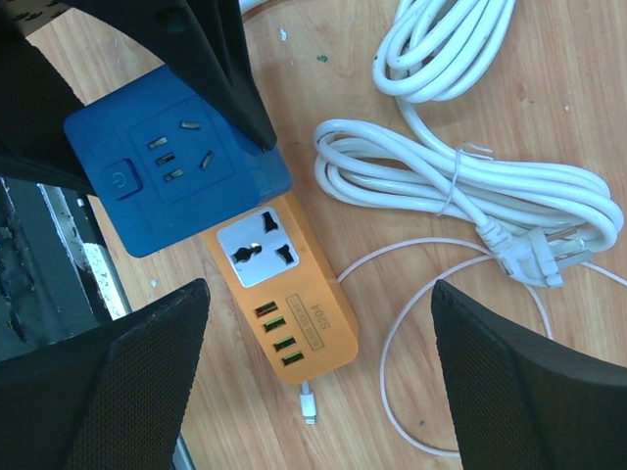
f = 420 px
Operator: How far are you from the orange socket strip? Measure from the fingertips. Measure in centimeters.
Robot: 7.8
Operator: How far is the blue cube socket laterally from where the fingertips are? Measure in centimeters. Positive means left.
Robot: 5.0
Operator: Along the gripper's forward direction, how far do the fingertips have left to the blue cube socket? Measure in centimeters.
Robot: 3.2
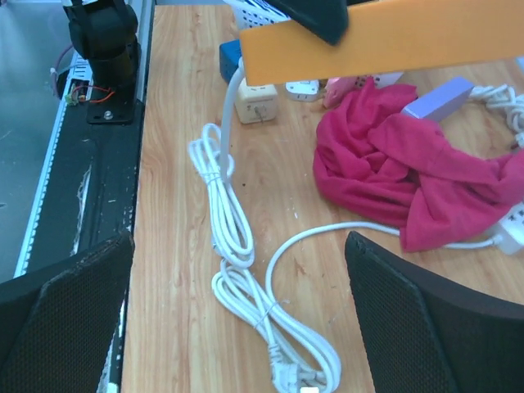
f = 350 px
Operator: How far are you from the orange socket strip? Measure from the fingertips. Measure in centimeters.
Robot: 11.6
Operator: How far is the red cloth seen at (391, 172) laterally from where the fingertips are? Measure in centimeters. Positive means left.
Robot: -19.0
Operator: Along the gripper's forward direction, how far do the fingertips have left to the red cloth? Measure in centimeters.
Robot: 24.4
